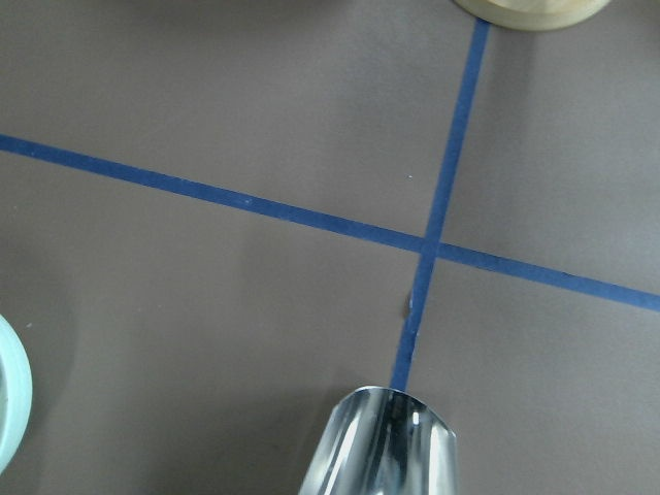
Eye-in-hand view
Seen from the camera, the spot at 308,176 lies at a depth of 305 millimetres.
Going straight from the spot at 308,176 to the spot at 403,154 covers 63 millimetres.
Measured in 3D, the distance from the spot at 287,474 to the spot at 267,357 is 69 millimetres.
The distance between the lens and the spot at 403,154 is 308 millimetres.
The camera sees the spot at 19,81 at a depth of 308 millimetres.
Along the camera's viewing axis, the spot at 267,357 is 289 millimetres out.
